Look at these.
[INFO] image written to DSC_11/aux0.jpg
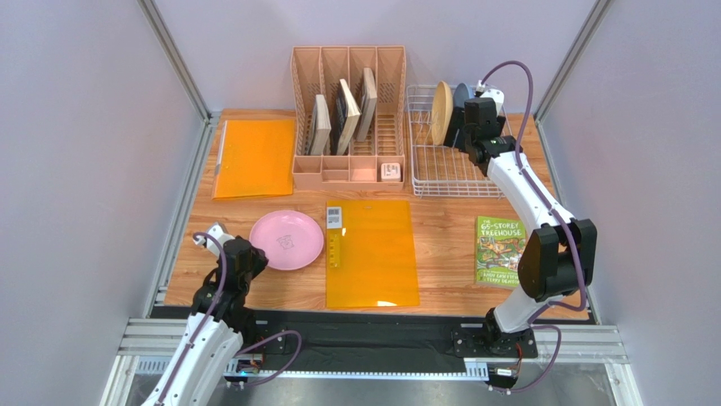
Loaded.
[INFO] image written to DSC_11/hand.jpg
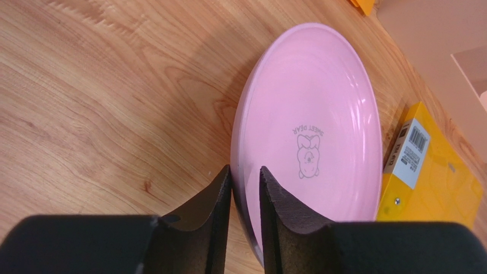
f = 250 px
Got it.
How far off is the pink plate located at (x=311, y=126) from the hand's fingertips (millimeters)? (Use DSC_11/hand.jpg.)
87 millimetres
